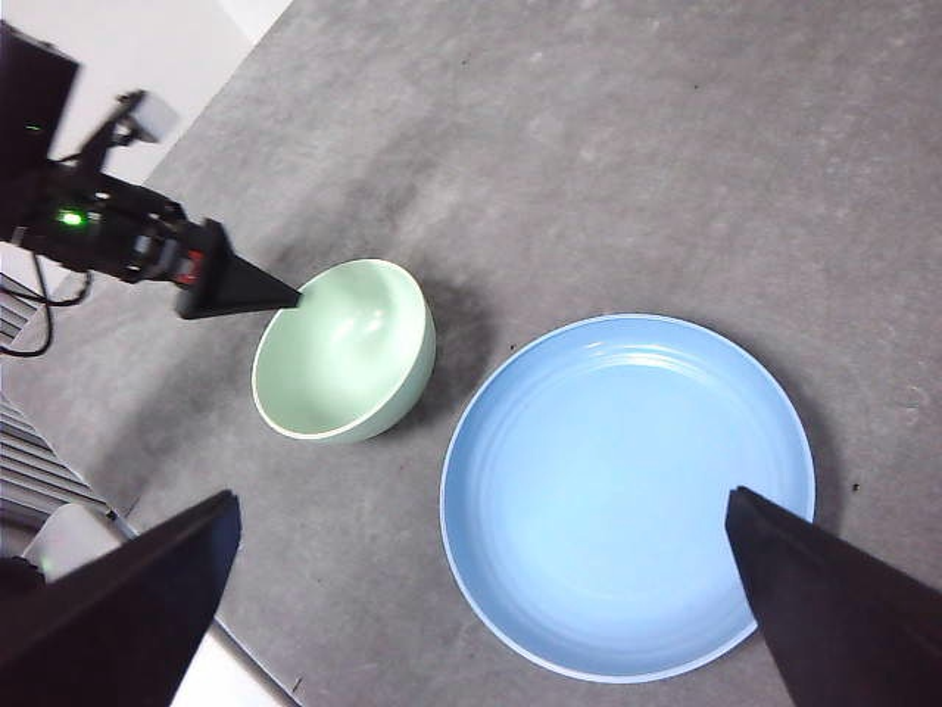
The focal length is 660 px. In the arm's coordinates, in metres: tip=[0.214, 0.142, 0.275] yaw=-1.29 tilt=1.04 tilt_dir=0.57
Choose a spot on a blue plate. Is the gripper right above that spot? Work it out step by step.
Blue plate: at (596, 457)
Where the gripper would land: (718, 696)
Error right in the image ≈ -0.041 m
Error up in the image ≈ 0.123 m
Image right, in the arm's axes = (cos(yaw), sin(yaw)) = (cos(-1.29), sin(-1.29)) = (0.277, -0.961)
Image up, in the arm's axes = (-sin(yaw), cos(yaw)) = (0.961, 0.277)
Move = error right × image right + error up × image up = -0.041 × (0.277, -0.961) + 0.123 × (0.961, 0.277) = (0.107, 0.073) m
Goal = tip + move = (0.214, 0.142) + (0.107, 0.073) = (0.321, 0.215) m
Distance to move = √(0.107² + 0.073²) = 0.130 m
Lined up (within 0.02 m)? 0.130 ≥ 0.02, so no
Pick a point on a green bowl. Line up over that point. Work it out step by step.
Green bowl: at (345, 360)
Where the gripper would land: (718, 696)
Error right in the image ≈ -0.222 m
Error up in the image ≈ 0.233 m
Image right, in the arm's axes = (cos(yaw), sin(yaw)) = (cos(-1.29), sin(-1.29)) = (0.277, -0.961)
Image up, in the arm's axes = (-sin(yaw), cos(yaw)) = (0.961, 0.277)
Move = error right × image right + error up × image up = -0.222 × (0.277, -0.961) + 0.233 × (0.961, 0.277) = (0.162, 0.278) m
Goal = tip + move = (0.214, 0.142) + (0.162, 0.278) = (0.376, 0.420) m
Distance to move = √(0.162² + 0.278²) = 0.322 m
Already lined up (within 0.02 m)? 0.322 ≥ 0.02, so no
